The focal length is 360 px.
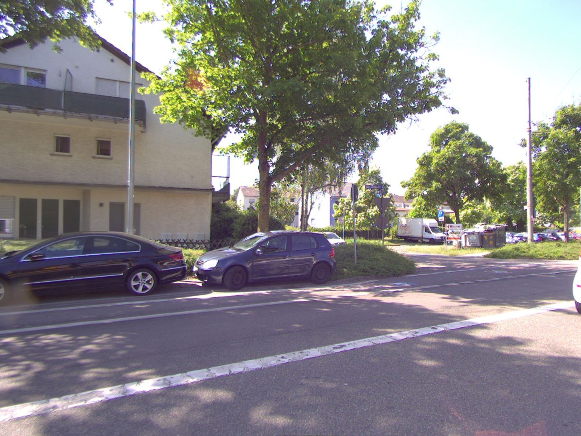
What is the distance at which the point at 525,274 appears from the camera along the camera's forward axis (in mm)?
10717

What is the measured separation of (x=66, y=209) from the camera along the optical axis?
16.7 metres

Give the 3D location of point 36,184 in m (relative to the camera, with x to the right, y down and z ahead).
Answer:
(-11.06, -1.39, 16.40)

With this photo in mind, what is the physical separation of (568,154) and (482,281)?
1899 centimetres

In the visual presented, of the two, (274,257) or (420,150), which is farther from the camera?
(420,150)

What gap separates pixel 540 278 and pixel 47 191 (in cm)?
1926

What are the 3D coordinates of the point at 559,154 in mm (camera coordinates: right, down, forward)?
(17225, -3898, 21895)

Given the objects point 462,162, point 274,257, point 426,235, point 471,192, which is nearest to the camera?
point 274,257

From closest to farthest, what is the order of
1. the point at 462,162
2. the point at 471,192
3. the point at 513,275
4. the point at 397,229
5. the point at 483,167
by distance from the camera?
the point at 513,275 < the point at 462,162 < the point at 483,167 < the point at 471,192 < the point at 397,229

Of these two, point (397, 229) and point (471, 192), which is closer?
point (471, 192)

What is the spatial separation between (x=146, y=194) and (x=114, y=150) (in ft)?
7.84

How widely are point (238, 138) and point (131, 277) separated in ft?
29.4

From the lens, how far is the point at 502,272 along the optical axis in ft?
37.3

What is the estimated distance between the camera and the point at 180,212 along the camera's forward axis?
18.3m

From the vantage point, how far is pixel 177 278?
10410mm

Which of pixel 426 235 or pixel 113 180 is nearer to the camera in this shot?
pixel 113 180

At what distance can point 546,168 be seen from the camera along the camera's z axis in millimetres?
21626

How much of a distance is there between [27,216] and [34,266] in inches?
425

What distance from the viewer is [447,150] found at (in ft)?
83.5

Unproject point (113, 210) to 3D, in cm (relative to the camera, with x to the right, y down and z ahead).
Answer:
(-828, -32, 1734)

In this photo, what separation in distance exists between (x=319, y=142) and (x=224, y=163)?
28.2 feet

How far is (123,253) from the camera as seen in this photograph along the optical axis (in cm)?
851

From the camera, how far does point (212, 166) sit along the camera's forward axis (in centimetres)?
1997
